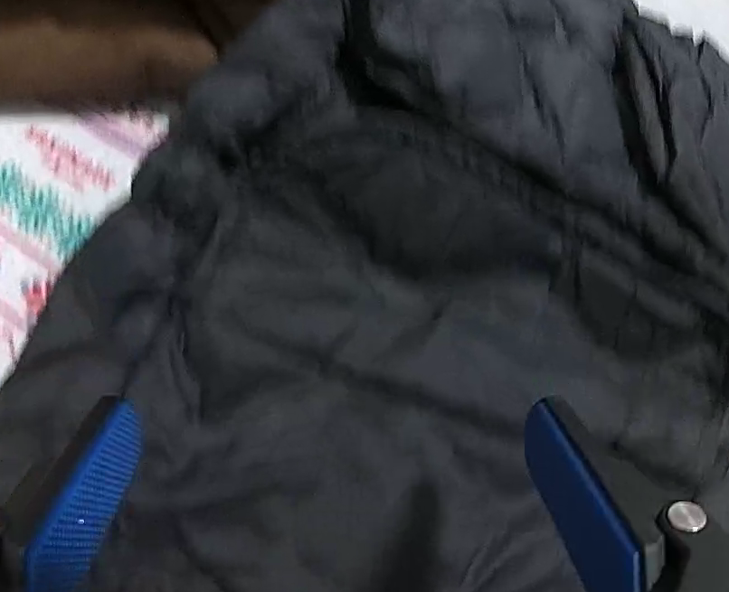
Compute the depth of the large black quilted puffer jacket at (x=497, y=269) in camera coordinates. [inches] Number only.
7.0
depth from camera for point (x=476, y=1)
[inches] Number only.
7.9
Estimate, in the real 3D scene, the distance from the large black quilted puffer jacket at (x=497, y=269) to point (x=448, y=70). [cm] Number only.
7.1
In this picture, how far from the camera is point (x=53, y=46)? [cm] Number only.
15.4
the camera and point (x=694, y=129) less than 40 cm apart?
Yes.
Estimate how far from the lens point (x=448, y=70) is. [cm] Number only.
18.2
